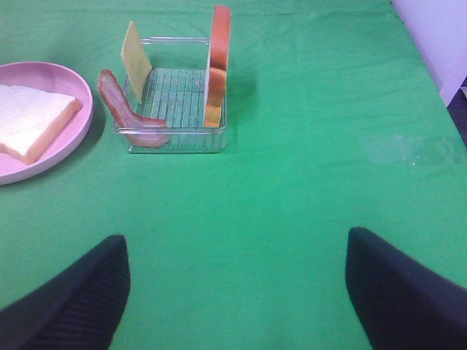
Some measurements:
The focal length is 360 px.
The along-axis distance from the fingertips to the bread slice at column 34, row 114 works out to 35.6 cm.
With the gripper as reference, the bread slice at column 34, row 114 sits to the left.
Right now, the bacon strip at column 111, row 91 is 35.2 cm from the gripper tips.
